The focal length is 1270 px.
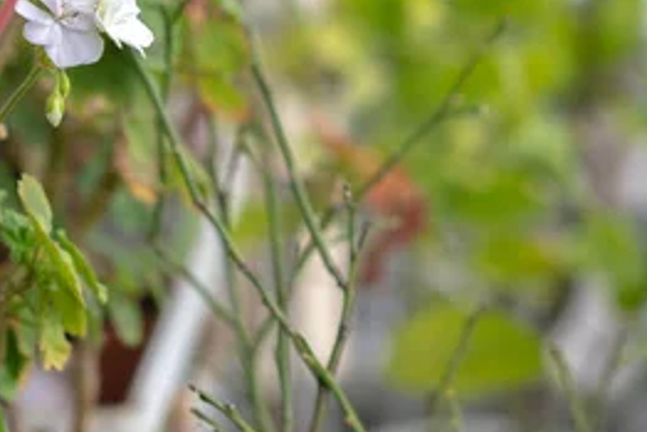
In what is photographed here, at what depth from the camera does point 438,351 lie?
114cm

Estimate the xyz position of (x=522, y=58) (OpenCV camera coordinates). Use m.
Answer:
(0.18, -0.14, 1.12)

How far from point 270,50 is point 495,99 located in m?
0.33

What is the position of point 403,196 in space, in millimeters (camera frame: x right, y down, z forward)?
(60, -15, 945)

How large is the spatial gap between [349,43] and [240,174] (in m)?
0.18

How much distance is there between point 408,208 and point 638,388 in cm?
69

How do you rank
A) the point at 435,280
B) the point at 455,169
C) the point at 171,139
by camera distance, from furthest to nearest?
the point at 435,280, the point at 455,169, the point at 171,139

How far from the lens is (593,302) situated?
4.74 feet

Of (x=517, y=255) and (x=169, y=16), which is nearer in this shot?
(x=169, y=16)

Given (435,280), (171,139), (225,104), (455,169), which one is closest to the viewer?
(171,139)

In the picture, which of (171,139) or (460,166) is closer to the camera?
(171,139)

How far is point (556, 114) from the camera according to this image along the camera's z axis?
1.42m

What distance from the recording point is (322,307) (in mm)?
1628

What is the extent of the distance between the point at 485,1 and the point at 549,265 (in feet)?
0.95

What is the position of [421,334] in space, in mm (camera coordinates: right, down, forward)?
(88, 107, 1143)

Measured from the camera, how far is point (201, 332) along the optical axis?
39.7 inches

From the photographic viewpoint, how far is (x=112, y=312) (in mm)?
617

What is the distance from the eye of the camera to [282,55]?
1.27 meters

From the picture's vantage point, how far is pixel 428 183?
1082 millimetres

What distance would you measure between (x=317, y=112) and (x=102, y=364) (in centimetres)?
33

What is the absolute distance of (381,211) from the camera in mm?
967

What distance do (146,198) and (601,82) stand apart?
86cm

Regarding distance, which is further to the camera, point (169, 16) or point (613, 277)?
point (613, 277)
